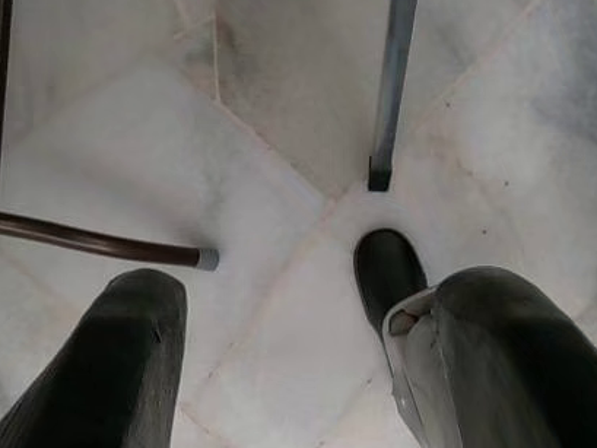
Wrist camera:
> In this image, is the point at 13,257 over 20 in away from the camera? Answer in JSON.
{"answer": true}
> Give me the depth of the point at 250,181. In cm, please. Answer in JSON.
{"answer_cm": 65.1}
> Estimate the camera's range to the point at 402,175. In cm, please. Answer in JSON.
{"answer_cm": 64.5}
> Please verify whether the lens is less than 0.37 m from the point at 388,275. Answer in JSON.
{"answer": false}
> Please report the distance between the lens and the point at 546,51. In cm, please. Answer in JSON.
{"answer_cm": 63.9}
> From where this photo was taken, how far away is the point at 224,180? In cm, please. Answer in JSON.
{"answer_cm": 65.2}
